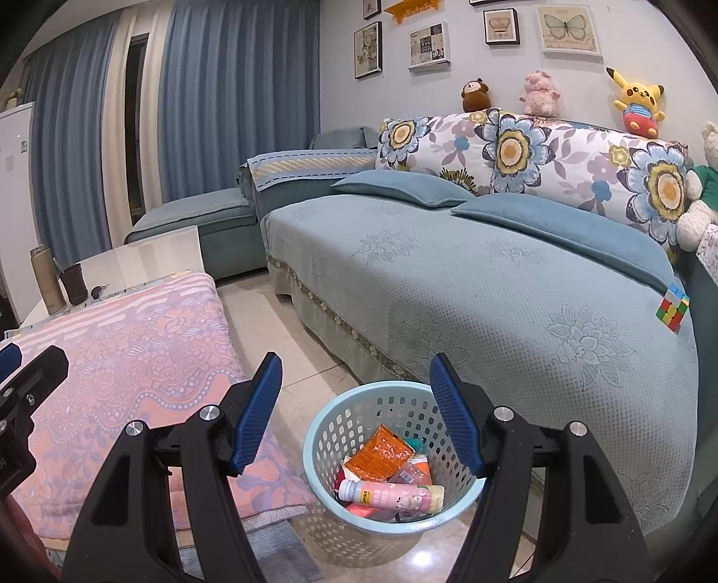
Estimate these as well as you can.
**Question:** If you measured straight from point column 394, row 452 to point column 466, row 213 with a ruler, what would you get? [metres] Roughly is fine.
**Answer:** Roughly 0.64 m

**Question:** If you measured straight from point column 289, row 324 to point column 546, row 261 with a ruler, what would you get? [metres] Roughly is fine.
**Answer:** Roughly 0.91 m

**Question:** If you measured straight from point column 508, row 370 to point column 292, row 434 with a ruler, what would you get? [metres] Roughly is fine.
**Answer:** Roughly 0.55 m

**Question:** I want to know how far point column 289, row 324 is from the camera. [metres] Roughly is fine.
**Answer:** Roughly 1.07 m

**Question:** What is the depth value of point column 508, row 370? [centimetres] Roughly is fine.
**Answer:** Roughly 33 cm

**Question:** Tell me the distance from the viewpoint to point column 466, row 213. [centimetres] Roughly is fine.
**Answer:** Roughly 73 cm

